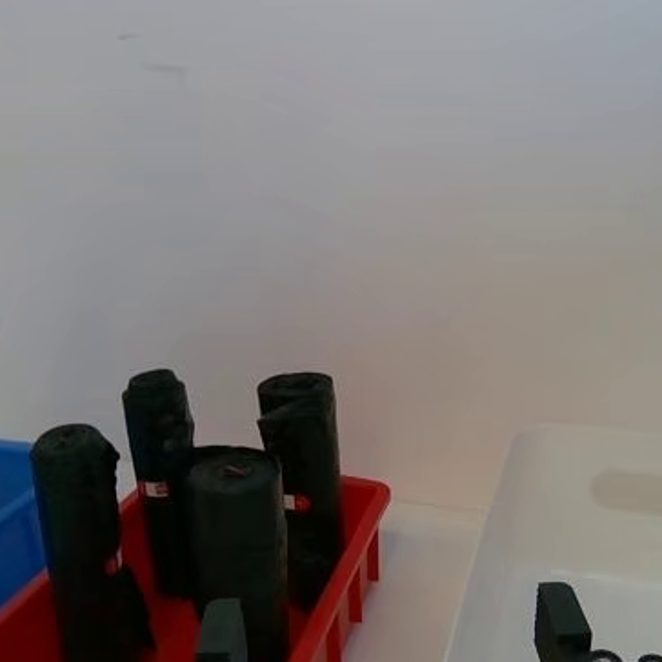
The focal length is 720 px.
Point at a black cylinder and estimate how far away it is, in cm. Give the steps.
Pixel: (104, 624)
Endpoints: (47, 566), (119, 553)
Size in the image = √((119 - 47)² + (566 - 553)²) = 73 px
Physical size ≈ 3.7 cm
Depth = focal length × physical size / size in the image = 720 × 3.7 / 73 = 36.5 cm
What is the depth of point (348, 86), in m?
0.511
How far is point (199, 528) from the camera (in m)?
0.336
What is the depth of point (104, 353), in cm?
65.7
